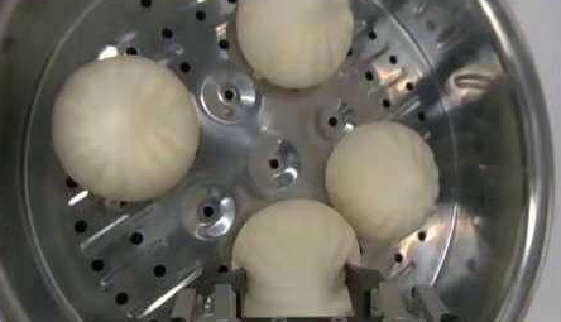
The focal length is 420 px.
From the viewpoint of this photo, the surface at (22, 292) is 0.16 meters away.
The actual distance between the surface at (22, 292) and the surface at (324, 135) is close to 0.19 meters.
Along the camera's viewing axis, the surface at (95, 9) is 0.24 meters out.
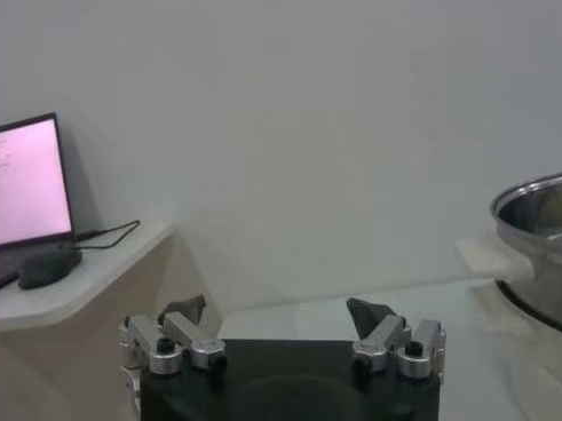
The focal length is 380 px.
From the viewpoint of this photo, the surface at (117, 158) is 0.72 meters away.
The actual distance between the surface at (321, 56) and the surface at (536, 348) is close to 0.51 meters.
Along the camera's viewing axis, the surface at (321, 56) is 0.64 meters out.
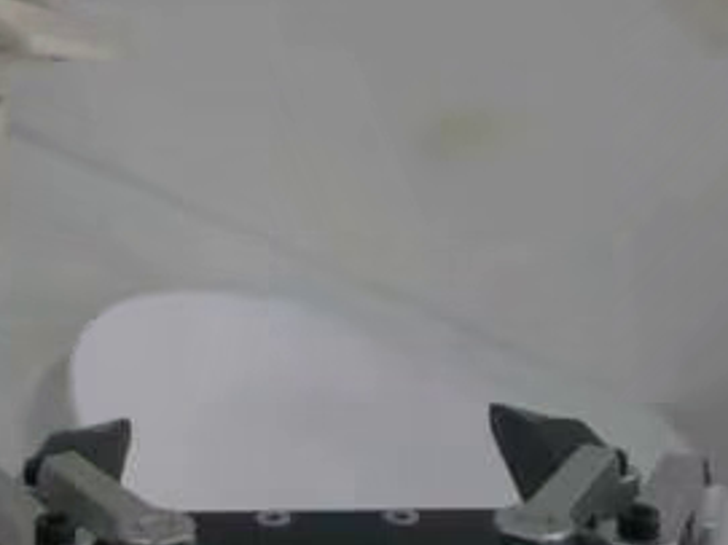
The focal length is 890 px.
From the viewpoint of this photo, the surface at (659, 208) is 0.73 meters away.
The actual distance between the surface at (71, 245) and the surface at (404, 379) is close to 0.21 meters.
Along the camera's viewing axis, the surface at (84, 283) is 0.47 meters out.
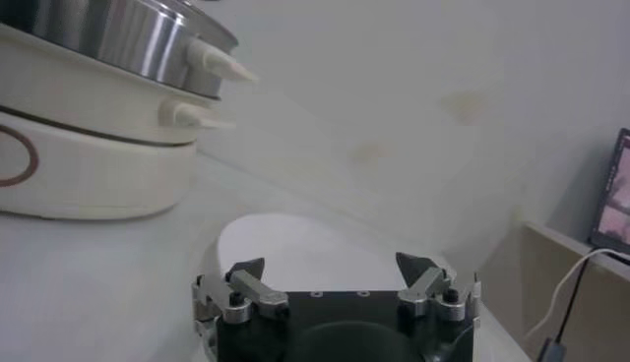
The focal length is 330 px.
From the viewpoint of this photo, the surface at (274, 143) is 0.71 meters away.
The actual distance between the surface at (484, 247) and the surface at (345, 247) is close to 0.43 meters.
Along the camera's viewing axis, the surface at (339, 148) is 0.70 meters out.
